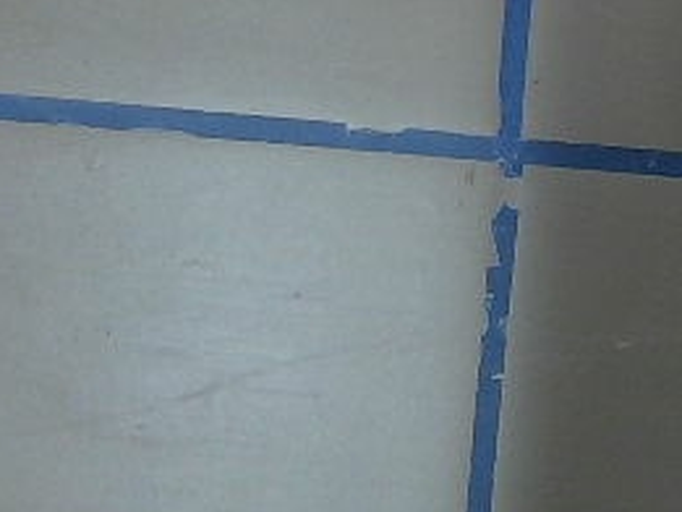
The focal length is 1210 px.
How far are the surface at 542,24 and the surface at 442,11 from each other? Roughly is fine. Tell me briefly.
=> Roughly 4 centimeters in a straight line.
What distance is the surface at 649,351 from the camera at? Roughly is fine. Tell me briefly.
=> About 48 centimeters from the camera.
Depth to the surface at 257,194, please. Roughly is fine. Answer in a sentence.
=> I'd say 48 centimeters.
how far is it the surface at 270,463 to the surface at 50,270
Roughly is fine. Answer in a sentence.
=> It's about 12 centimeters.
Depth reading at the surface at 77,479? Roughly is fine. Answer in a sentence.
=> I'd say 52 centimeters.
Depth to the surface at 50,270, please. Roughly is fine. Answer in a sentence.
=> That's 50 centimeters.
